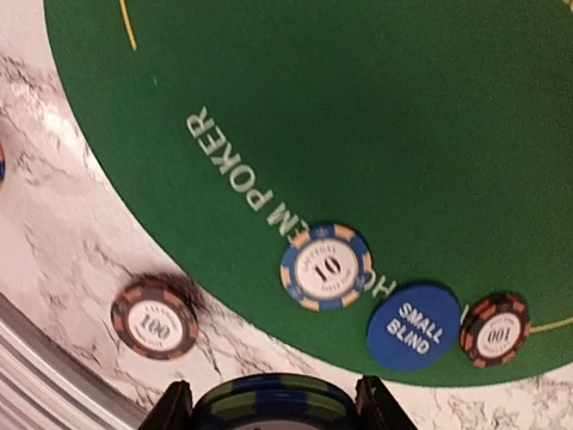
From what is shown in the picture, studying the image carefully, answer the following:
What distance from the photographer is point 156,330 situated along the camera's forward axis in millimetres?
176

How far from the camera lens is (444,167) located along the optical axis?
0.559ft

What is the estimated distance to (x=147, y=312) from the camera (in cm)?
17.3

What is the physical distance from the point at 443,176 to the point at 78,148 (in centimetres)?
16.2

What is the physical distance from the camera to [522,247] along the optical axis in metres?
0.183

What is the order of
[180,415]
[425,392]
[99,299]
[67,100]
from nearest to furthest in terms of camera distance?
1. [180,415]
2. [67,100]
3. [99,299]
4. [425,392]

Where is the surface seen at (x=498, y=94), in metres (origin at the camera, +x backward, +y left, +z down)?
(-0.162, -0.095, -0.052)

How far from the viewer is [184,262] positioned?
0.178 meters

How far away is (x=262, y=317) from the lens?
187 mm

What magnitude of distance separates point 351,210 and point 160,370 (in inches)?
5.00

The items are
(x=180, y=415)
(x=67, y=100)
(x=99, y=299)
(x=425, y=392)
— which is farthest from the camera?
(x=425, y=392)

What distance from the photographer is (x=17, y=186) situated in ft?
0.550

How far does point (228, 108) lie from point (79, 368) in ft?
0.540

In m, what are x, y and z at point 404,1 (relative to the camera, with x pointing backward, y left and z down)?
(-0.150, -0.050, -0.087)

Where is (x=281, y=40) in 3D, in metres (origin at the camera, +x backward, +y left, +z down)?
(-0.153, 0.002, -0.069)

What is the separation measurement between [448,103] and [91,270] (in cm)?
18.0

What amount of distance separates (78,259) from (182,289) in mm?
53

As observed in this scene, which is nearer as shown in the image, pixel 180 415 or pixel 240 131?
pixel 180 415

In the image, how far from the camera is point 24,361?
19.9 centimetres

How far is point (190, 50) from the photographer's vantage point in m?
0.153

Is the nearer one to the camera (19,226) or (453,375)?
(19,226)

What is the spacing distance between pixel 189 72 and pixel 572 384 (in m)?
0.298

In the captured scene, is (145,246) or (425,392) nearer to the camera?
(145,246)
